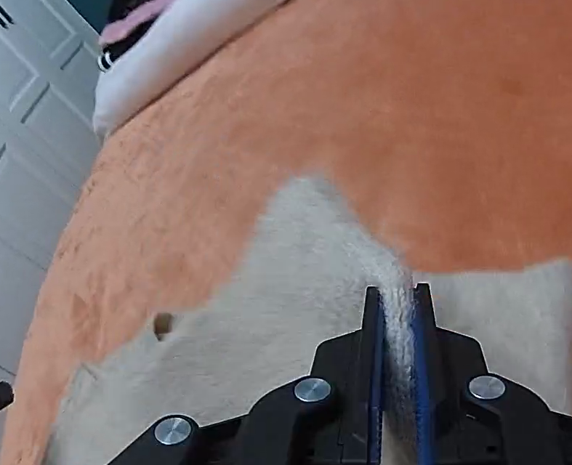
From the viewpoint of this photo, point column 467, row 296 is 20.0 cm away.
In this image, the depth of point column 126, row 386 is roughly 35.5 cm.
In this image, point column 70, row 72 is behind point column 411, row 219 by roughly 153.5 cm.
